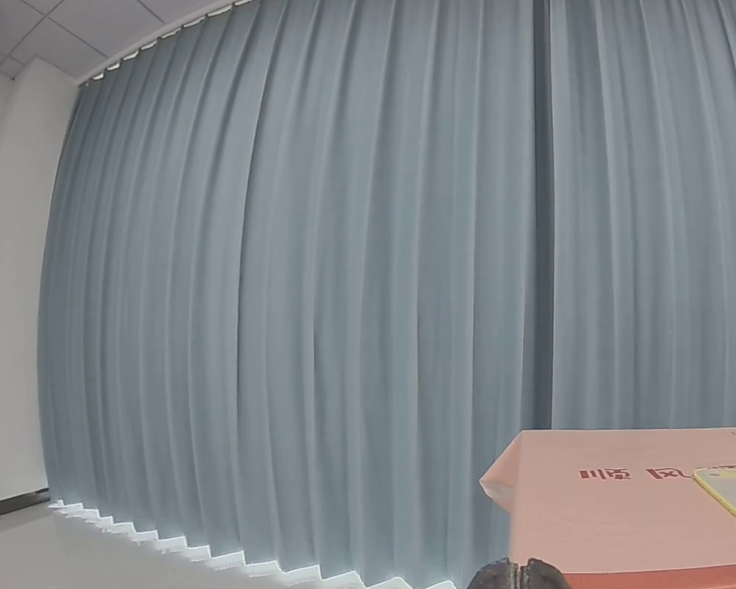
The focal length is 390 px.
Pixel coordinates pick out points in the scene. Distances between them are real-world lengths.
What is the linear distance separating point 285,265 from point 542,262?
98.9 cm

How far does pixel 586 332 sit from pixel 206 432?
1603 millimetres

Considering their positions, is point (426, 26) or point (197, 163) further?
point (197, 163)

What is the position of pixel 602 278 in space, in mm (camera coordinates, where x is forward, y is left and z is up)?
(1133, -760, 77)

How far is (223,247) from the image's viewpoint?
1.769 m

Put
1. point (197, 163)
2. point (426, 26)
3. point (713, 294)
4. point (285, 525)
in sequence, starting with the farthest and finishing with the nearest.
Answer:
1. point (197, 163)
2. point (426, 26)
3. point (285, 525)
4. point (713, 294)

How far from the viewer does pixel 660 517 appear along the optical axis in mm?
241

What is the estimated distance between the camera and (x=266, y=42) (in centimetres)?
195.3

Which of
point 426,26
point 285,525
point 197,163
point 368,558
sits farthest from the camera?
point 197,163

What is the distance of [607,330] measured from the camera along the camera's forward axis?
1.096 metres

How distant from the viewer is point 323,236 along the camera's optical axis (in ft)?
5.186

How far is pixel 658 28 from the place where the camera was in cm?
119.2

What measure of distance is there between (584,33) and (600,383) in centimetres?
143.2

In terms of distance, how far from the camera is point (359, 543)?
52.57 inches

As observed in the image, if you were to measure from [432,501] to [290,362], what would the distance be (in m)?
0.756

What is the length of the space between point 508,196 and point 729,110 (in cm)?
98.4

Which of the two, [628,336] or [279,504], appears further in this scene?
[279,504]

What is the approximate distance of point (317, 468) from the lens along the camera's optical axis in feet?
4.682

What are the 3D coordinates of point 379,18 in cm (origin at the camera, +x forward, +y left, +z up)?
(169.6, 2.9, 128.4)

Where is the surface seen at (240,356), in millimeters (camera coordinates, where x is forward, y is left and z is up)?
(1650, 533, -240)

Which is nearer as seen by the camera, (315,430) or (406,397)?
(406,397)

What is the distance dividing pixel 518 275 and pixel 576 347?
30.9 centimetres

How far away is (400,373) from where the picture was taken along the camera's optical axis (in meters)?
1.375
